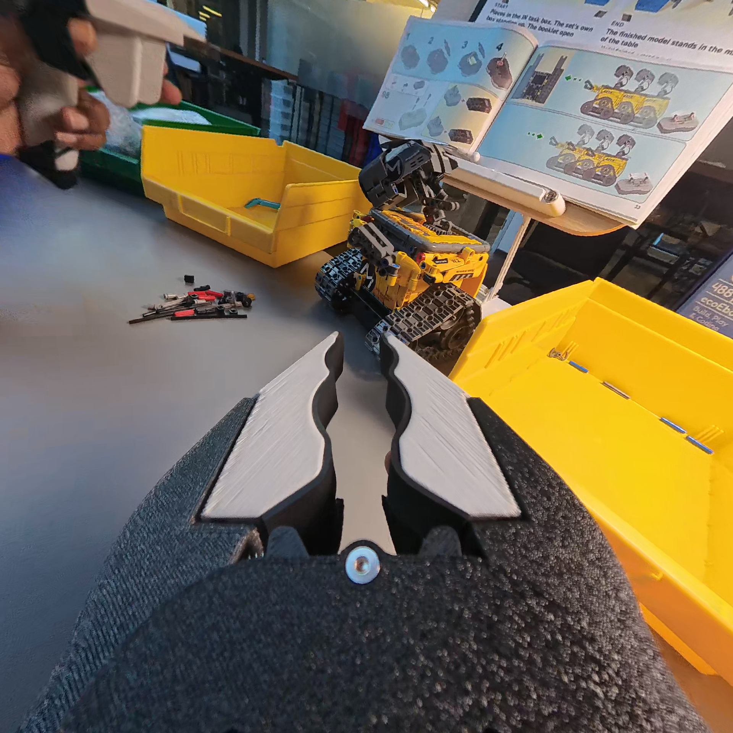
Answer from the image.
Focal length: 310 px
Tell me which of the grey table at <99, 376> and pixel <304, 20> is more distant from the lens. pixel <304, 20>
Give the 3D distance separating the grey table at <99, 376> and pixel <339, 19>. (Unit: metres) 5.635m
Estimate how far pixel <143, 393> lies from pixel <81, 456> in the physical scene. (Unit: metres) 0.052m
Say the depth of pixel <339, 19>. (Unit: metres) 3.825m
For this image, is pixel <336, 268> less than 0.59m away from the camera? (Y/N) Y
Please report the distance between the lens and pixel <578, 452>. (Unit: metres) 0.274m
